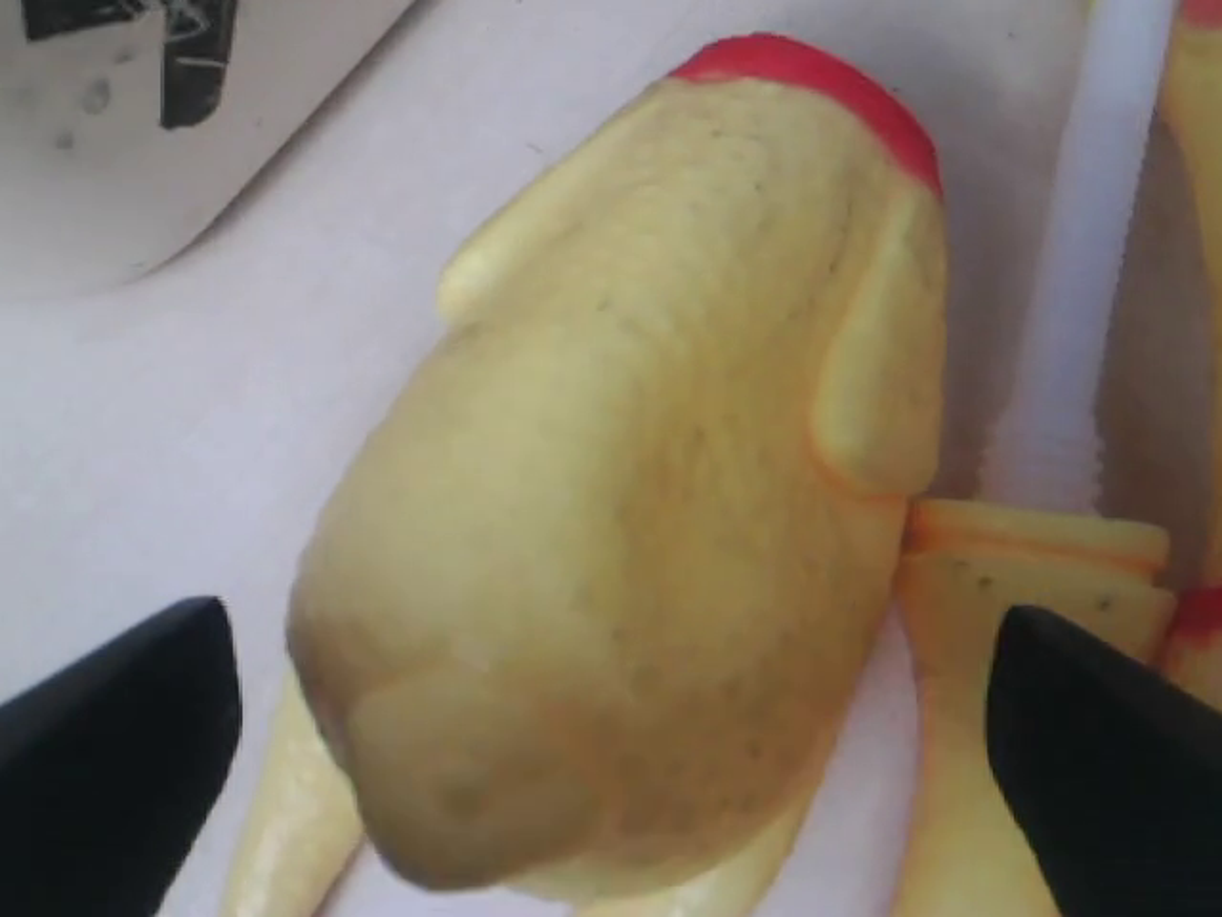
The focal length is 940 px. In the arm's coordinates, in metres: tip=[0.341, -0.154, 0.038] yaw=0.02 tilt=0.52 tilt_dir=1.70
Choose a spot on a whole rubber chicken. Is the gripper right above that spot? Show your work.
Whole rubber chicken: pixel (592, 593)
Spot straight below the gripper: (622, 666)
Gap right in the image ≈ -0.002 m
Gap up in the image ≈ 0.010 m
Image right, in the arm's axes = (cos(yaw), sin(yaw)) = (cos(0.02), sin(0.02)) = (1.000, 0.020)
Image up, in the arm's axes = (-sin(yaw), cos(yaw)) = (-0.020, 1.000)
Move = gap right · image right + gap up · image up = -0.002 · (1.000, 0.020) + 0.010 · (-0.020, 1.000) = (-0.002, 0.010) m
New position = tip + move = (0.341, -0.154) + (-0.002, 0.010) = (0.339, -0.144) m
Distance to move = √((-0.002)² + 0.010²) = 0.010 m
Lined up (within 0.02 m)? 0.010 < 0.02, so yes
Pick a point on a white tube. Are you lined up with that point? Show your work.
White tube: pixel (1041, 453)
Spot straight below the gripper: (622, 666)
Gap right in the image ≈ 0.065 m
Gap up in the image ≈ 0.030 m
Image right, in the arm's axes = (cos(yaw), sin(yaw)) = (cos(0.02), sin(0.02)) = (1.000, 0.020)
Image up, in the arm's axes = (-sin(yaw), cos(yaw)) = (-0.020, 1.000)
Move = gap right · image right + gap up · image up = 0.065 · (1.000, 0.020) + 0.030 · (-0.020, 1.000) = (0.064, 0.031) m
New position = tip + move = (0.341, -0.154) + (0.064, 0.031) = (0.405, -0.123) m
Distance to move = √(0.064² + 0.031²) = 0.071 m
Lined up (within 0.02 m)? 0.071 ≥ 0.02, so no
